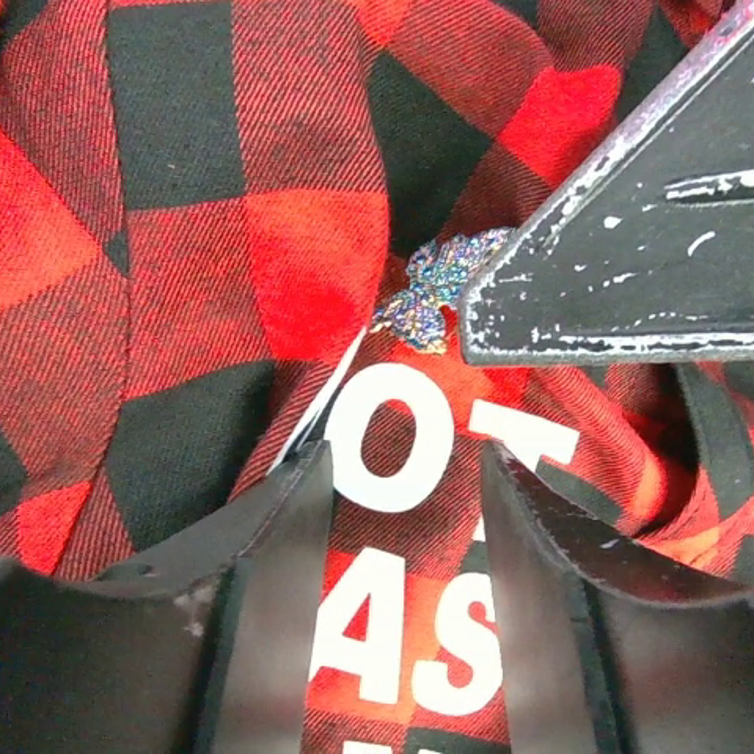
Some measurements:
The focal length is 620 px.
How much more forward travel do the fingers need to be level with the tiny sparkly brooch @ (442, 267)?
1.4 inches.
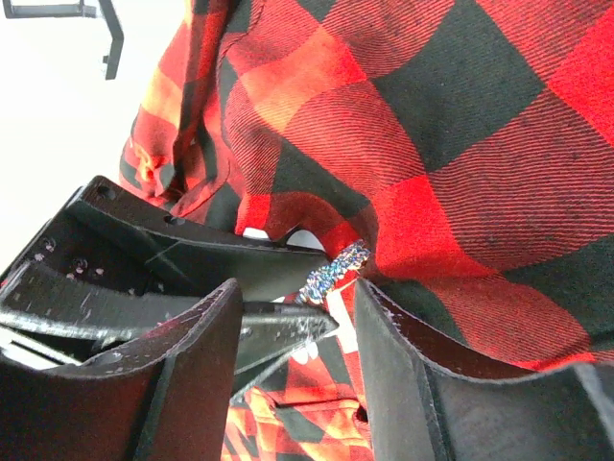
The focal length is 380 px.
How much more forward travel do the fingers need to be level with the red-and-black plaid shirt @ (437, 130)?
0.5 inches.
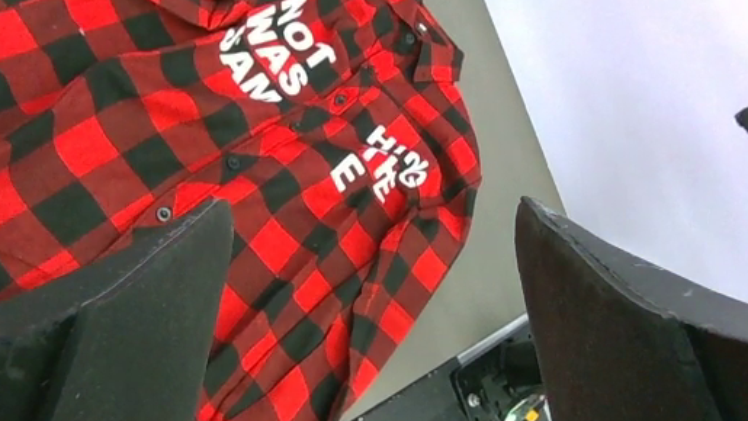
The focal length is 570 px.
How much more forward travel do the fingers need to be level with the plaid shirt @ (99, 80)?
9.7 inches.
